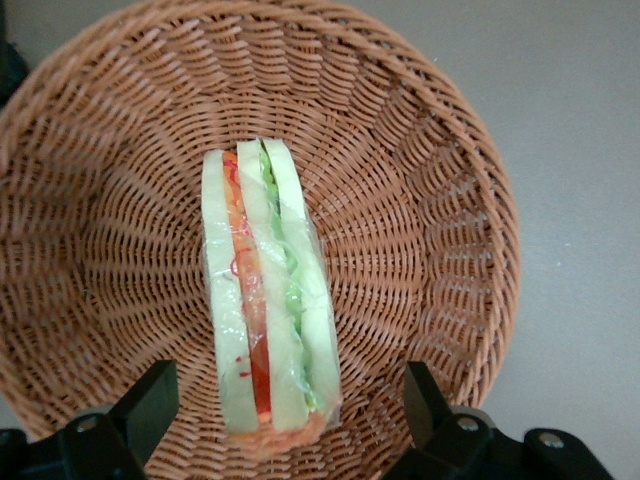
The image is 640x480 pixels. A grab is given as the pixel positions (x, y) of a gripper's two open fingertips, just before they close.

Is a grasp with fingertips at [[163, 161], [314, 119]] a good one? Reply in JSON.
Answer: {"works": false, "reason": "slips"}

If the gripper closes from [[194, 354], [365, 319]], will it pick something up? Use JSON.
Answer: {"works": true}

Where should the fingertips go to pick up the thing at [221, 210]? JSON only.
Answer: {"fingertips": [[180, 360], [378, 299]]}

